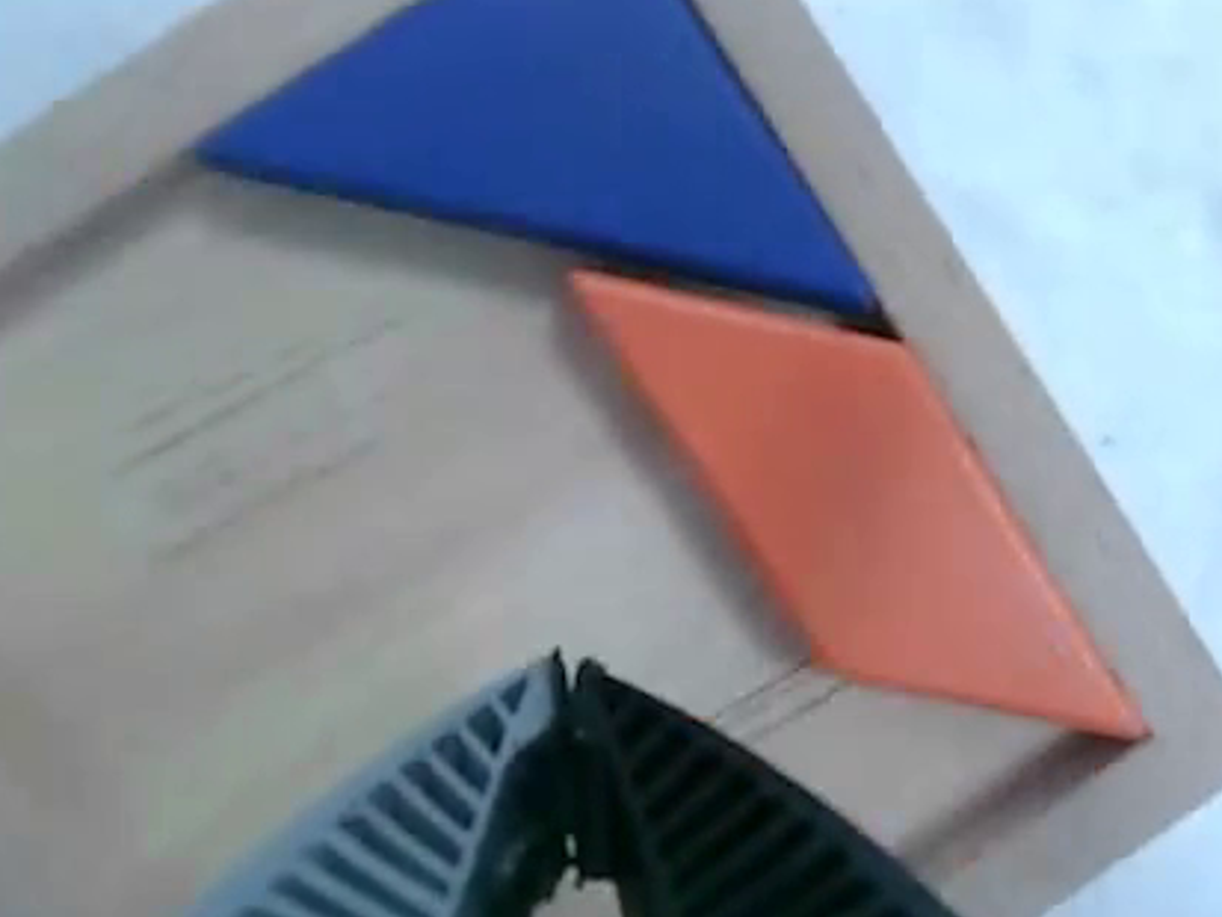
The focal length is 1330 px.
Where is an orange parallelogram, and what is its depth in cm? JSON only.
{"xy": [847, 507], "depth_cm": 12.9}
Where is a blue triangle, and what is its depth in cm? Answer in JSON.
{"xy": [566, 107], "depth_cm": 12.5}
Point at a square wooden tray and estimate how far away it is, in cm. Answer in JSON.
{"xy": [1040, 536], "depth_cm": 13.3}
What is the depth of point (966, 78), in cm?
13.6
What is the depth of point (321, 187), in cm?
12.5
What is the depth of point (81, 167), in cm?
12.4
